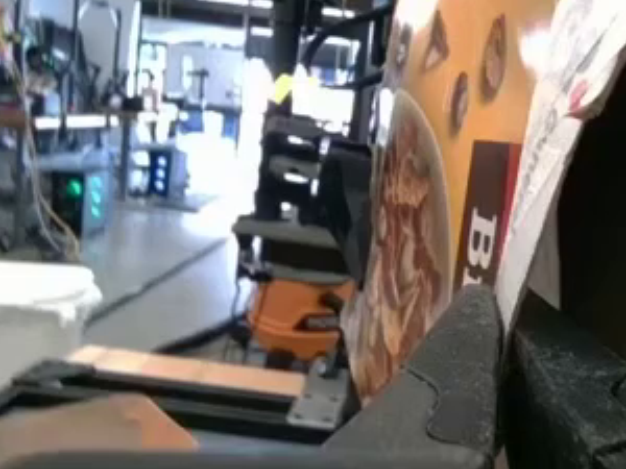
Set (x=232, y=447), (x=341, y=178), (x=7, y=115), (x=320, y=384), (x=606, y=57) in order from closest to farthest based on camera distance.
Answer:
1. (x=606, y=57)
2. (x=341, y=178)
3. (x=232, y=447)
4. (x=320, y=384)
5. (x=7, y=115)

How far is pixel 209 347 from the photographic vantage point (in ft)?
10.175

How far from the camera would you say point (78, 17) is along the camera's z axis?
16.743 feet

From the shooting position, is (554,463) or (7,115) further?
(7,115)

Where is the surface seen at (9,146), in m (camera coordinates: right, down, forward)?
(-1.765, -0.527, 4.338)

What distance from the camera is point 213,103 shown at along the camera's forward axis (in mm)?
5257

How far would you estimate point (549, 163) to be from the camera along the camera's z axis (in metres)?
0.087

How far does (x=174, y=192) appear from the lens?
17.699 feet

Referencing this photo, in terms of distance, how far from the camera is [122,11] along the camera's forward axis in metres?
5.142

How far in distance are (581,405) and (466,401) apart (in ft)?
0.038

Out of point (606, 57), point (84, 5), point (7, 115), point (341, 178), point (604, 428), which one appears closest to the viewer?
point (604, 428)

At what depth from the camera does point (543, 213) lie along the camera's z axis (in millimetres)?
86

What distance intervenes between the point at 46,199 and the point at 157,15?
1605mm

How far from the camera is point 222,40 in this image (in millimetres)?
5176

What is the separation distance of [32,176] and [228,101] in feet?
5.018

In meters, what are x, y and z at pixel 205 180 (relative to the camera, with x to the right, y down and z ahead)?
(-0.790, -0.420, 5.373)

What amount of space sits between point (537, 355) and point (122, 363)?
824mm

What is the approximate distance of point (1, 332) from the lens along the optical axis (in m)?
1.851

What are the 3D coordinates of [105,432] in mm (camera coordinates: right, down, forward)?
(-172, 168, 617)

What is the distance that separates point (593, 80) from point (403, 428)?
50 mm

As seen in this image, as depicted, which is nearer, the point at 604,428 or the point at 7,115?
the point at 604,428

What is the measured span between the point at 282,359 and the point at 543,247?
2.727 metres
